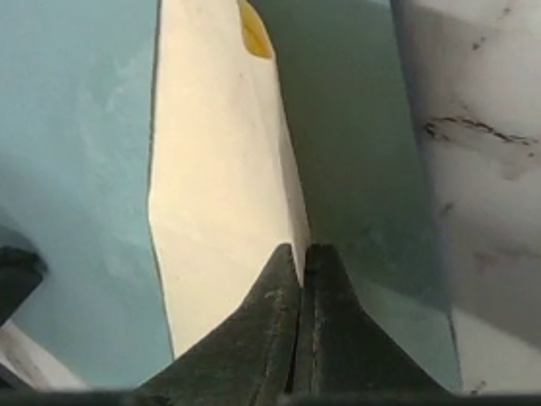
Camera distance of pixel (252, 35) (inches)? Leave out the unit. 5.4
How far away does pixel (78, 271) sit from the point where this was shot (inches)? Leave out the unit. 9.6
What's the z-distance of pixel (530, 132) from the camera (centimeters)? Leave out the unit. 11.5
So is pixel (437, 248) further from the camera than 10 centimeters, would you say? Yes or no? Yes
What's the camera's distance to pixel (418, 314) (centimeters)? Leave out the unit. 15.3
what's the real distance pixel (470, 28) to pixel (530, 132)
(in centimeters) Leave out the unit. 1.9
